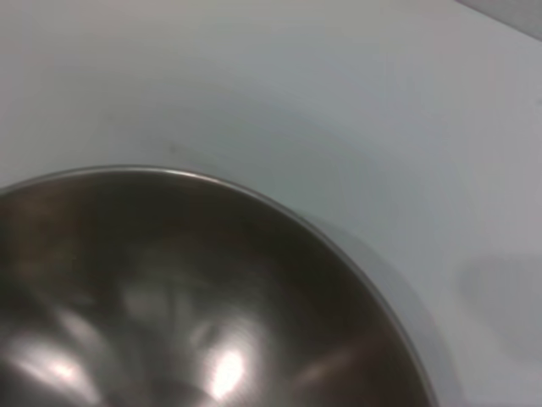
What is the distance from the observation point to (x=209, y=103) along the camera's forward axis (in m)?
0.305

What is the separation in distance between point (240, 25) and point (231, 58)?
25mm

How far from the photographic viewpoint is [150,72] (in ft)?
1.033

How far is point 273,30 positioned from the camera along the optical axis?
0.325 m

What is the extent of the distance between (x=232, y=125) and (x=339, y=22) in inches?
3.91

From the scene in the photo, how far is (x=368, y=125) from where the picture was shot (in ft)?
0.982

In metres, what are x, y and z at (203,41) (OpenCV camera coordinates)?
(-0.046, -0.102, 0.323)

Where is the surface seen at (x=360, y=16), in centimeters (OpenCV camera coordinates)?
(5.3, -12.0, 32.9)

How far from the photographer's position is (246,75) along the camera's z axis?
31.2 cm

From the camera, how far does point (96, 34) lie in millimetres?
329

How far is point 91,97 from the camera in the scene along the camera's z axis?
0.308 metres

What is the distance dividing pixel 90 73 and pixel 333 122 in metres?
0.152

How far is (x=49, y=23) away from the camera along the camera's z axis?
1.095 feet

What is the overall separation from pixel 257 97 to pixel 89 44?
0.377ft

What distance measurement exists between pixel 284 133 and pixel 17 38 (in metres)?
0.185

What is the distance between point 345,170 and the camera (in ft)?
0.947

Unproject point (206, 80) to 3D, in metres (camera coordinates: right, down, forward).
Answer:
(-0.043, -0.075, 0.312)

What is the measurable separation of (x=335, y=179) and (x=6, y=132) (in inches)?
7.48
